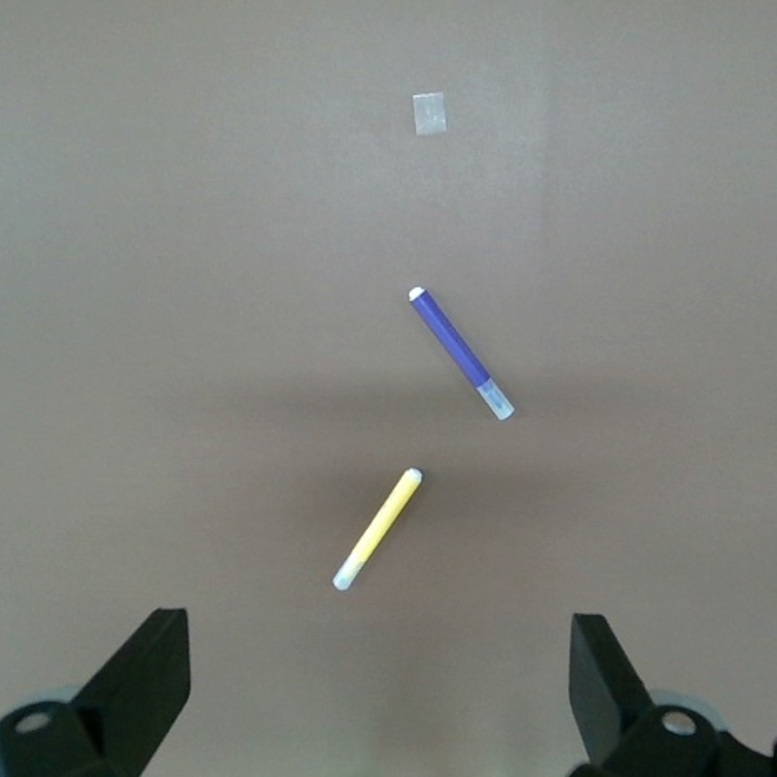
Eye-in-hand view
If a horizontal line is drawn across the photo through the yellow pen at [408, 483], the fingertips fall below it.
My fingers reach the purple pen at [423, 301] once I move 1.0 cm right, 9.6 cm up and 37.9 cm forward.
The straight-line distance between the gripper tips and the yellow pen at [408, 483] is 40.0 cm.
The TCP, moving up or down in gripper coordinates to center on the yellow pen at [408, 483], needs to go 6.0 cm down.
